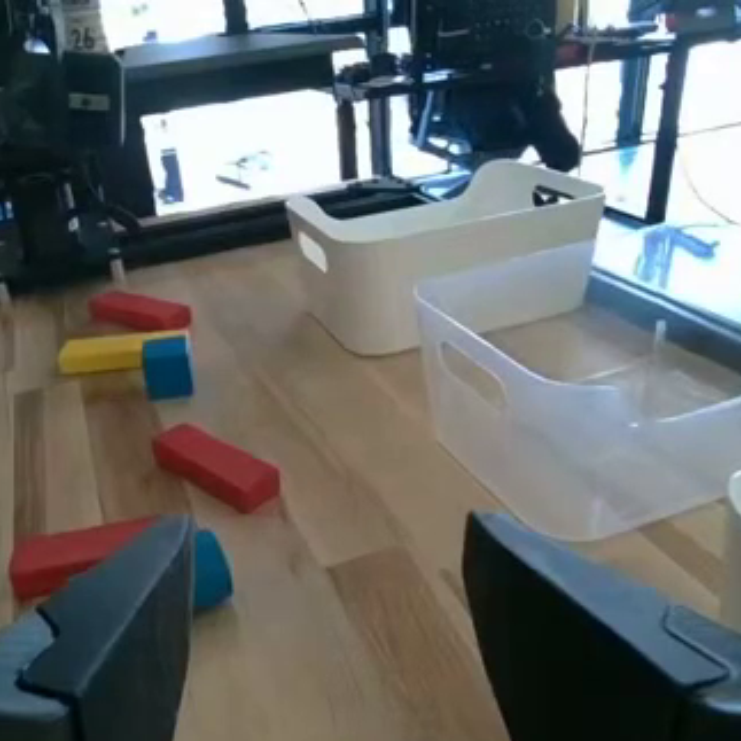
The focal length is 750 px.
Range to the yellow block seen at (x=102, y=354)? In cm, please. Return JSON.
Answer:
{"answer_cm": 51.5}
closest to fingertips? the white bin seen at (x=606, y=443) / the blue block seen at (x=164, y=352)
Return JSON.
Answer:
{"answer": "white bin"}
To grab the yellow block seen at (x=102, y=354), do I steer left or right? Return JSON.
Answer:
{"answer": "left"}
